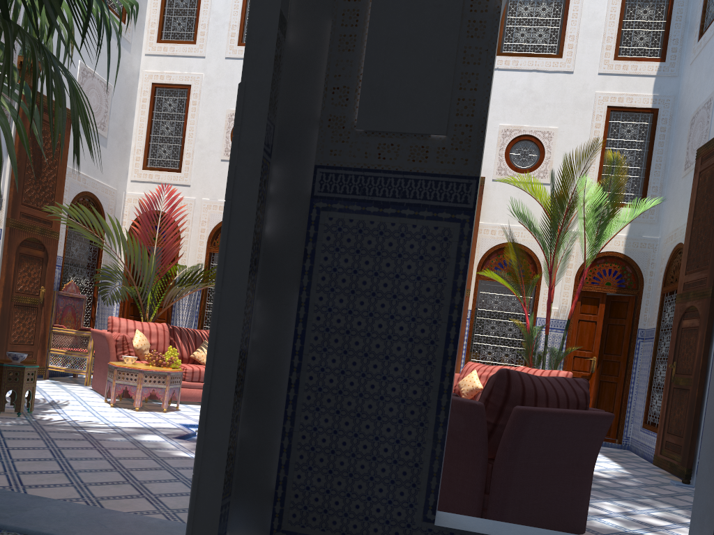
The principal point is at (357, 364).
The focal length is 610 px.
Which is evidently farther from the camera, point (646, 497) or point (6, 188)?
point (6, 188)

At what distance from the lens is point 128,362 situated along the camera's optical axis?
15.8ft

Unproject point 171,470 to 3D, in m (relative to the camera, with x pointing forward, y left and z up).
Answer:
(2.87, 0.87, -0.50)

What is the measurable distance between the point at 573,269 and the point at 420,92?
4770 millimetres

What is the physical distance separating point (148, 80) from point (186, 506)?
6.08 meters

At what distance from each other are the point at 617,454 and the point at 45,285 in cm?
549

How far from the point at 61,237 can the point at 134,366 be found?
2115mm

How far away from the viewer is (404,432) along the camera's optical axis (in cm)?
172

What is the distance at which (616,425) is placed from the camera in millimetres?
6016

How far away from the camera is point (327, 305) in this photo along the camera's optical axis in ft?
5.76

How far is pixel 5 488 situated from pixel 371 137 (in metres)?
1.86

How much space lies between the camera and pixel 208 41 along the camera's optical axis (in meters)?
6.71

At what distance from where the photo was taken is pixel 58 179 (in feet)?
18.5

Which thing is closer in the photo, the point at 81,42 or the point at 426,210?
the point at 426,210

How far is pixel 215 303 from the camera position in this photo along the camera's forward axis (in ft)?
4.96

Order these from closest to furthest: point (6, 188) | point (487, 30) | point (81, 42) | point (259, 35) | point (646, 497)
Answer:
point (259, 35)
point (487, 30)
point (81, 42)
point (646, 497)
point (6, 188)

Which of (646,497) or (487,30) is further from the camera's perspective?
(646,497)

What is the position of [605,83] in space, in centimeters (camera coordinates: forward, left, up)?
(598, -243, 274)

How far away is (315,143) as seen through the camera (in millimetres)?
1773

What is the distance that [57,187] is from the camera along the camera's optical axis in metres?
5.62

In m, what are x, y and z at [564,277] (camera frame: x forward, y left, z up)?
(6.06, -2.06, 0.86)

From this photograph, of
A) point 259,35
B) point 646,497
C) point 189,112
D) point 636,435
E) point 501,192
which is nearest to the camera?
point 259,35

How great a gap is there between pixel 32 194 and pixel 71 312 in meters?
1.21
